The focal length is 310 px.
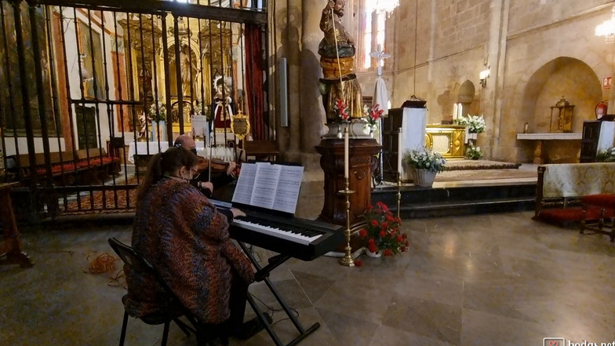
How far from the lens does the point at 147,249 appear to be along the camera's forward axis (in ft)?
4.74

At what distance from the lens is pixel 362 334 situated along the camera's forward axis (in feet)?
6.67

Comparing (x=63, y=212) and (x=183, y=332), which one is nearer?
(x=183, y=332)

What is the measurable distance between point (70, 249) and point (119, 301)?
161 cm

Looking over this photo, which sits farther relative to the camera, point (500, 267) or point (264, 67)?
point (264, 67)

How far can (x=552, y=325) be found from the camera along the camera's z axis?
2.13 metres

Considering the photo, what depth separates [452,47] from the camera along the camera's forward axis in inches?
470

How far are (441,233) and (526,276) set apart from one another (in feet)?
4.30

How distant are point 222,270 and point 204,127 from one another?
3.89 metres

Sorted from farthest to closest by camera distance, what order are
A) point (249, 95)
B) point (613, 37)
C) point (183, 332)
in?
point (613, 37) > point (249, 95) > point (183, 332)

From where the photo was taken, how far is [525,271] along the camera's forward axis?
300cm

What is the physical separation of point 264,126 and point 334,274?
9.36 ft

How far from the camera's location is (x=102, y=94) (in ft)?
30.0

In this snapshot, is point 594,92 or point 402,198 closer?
point 402,198

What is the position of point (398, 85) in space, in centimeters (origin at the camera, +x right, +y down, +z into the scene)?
(440, -424, 1521)

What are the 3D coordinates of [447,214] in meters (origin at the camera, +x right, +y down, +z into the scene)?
(2.26, 0.67, 5.07)

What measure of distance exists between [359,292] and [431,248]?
142 centimetres

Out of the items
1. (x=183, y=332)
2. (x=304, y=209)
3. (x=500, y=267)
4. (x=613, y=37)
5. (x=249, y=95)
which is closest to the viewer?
(x=183, y=332)

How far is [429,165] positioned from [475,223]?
1131 mm

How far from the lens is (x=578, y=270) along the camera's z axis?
3.00 metres

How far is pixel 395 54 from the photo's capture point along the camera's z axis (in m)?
15.2

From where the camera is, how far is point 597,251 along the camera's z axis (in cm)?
351

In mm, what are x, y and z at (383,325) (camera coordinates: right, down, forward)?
(522, 1043, 2132)
